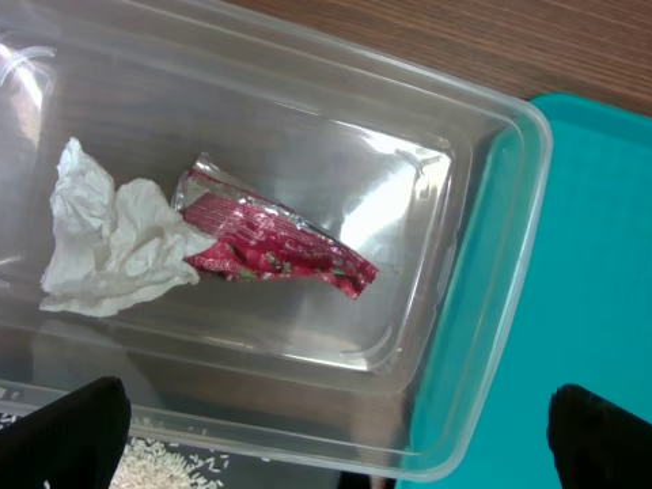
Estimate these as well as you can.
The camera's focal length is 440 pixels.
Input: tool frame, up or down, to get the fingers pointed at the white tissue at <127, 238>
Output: down
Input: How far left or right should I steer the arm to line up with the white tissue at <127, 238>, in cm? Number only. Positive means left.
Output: 11.6
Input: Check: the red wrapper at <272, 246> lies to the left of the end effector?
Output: Yes.
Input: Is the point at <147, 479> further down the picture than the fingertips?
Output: Yes.
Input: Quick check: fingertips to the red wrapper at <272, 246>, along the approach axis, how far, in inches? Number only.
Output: 6.4
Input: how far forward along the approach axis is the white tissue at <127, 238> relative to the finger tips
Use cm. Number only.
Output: 14.5
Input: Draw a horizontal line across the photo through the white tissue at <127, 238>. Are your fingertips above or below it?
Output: Below.
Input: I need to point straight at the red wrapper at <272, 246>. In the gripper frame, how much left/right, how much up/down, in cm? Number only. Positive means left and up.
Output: 4.0, -4.2
